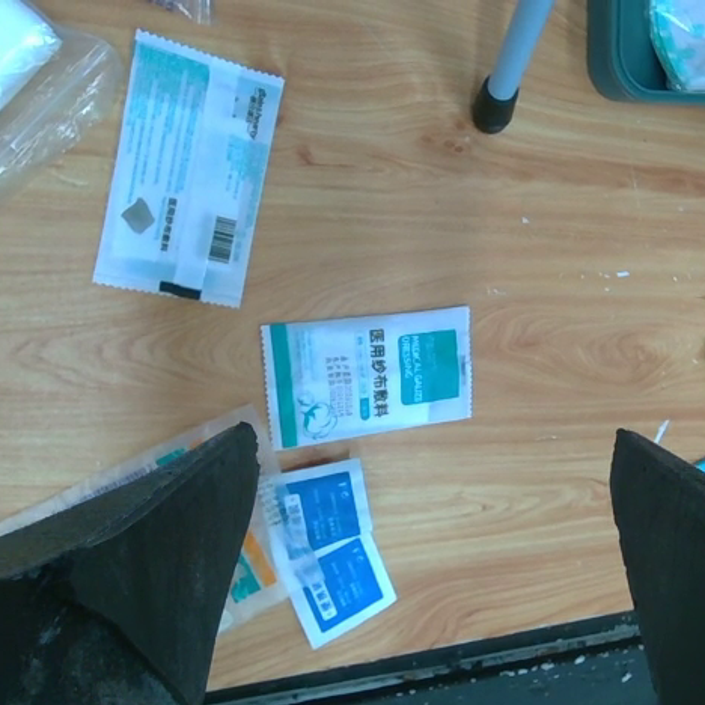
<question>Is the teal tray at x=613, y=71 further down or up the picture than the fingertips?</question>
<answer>up</answer>
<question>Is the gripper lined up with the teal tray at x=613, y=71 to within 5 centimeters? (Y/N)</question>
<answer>N</answer>
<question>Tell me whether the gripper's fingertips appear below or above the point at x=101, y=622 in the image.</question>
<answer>above</answer>
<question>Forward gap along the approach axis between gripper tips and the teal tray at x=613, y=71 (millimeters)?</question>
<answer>~236 millimeters</answer>
